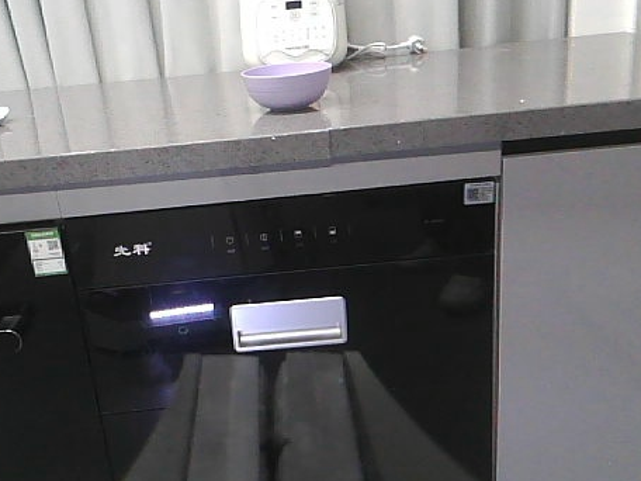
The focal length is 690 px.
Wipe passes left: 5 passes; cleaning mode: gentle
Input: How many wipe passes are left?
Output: There are 5 passes left.
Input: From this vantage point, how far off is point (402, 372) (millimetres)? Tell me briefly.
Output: 1061 mm, roughly.
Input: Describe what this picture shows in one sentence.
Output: A lavender bowl sits on a shiny grey countertop in front of a white appliance, above a glossy black built-in unit with a silver handle, with dark gripper fingers at the bottom of the view.
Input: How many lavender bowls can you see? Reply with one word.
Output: One
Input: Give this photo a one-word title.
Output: Kitchen
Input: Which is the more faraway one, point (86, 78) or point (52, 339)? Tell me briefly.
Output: Farther: point (86, 78)
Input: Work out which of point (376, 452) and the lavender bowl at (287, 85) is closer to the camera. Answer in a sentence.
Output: It's point (376, 452).
